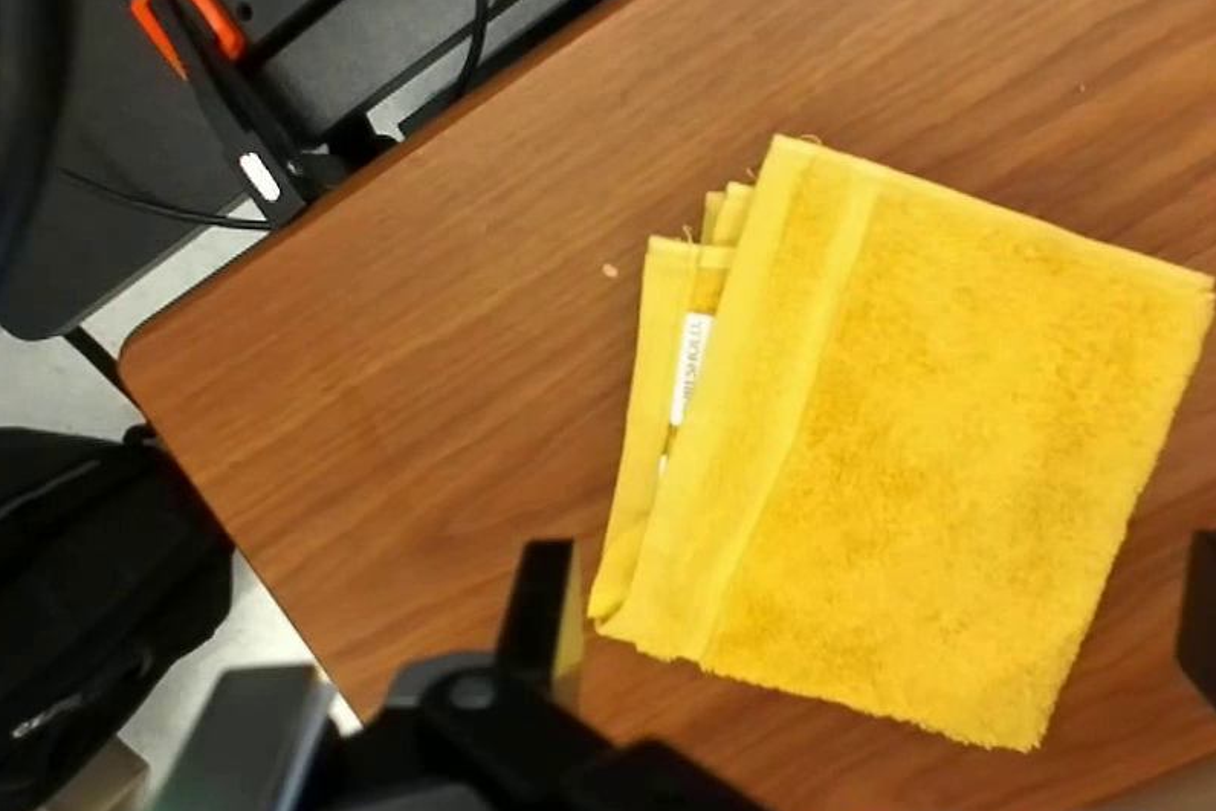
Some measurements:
- Is the towel at 923,434 less than 300 millimeters in width? Return a boolean.
- True
- Right or left: which way would the towel at 923,434 need to move to be horizontally centred in the frame?
- Left
